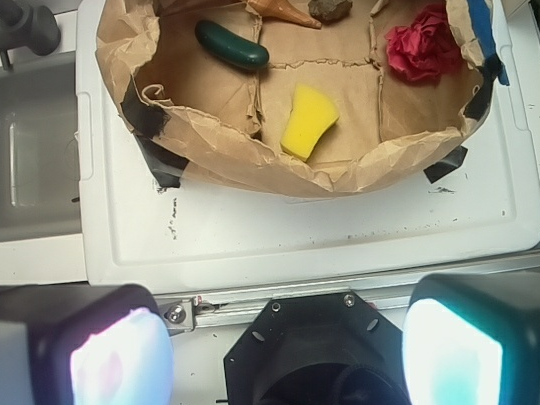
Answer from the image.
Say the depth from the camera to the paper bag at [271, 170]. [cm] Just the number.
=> 16.7
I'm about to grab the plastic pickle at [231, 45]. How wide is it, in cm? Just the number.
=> 2.5
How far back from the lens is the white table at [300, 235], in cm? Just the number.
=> 28.3
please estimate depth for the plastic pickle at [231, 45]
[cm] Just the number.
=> 27.3
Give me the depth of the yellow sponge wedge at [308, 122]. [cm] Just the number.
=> 26.0
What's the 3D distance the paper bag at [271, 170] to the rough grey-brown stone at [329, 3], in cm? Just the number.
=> 19.0
